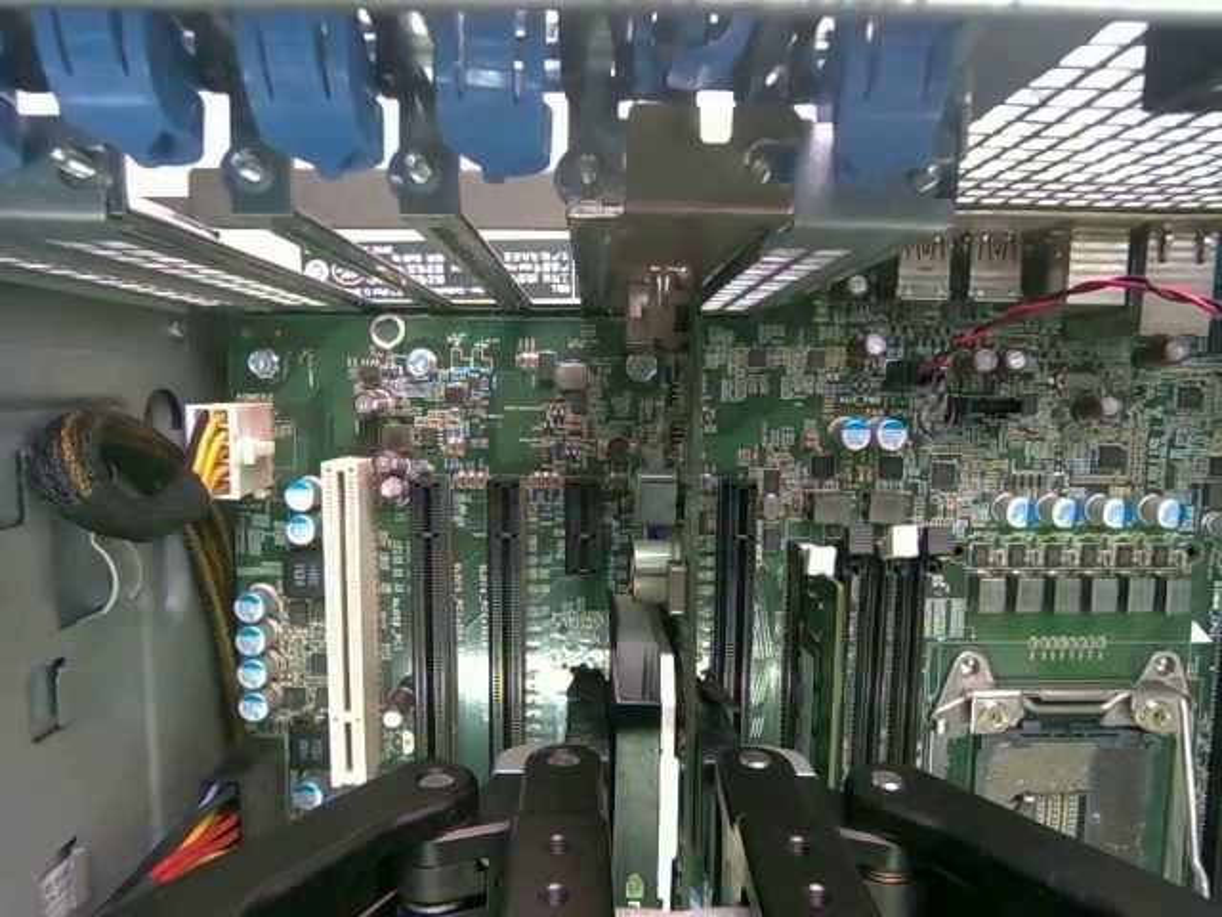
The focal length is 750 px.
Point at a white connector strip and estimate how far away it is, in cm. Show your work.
Position in the image: (350, 612)
Endpoints: (324, 623), (376, 621)
Apparent size = sqrt((376 - 324)^2 + (623 - 621)^2) = 52 px
Actual size: about 1.3 cm
Distance from the camera = focal length * actual size / apparent size = 750 * 1.3 / 52 = 18.8 cm
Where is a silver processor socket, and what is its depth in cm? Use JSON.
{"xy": [1070, 715], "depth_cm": 20.9}
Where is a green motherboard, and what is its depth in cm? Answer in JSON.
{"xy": [573, 381], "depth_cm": 19.9}
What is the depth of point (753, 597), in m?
0.203
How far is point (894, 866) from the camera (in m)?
0.091
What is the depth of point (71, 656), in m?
0.152
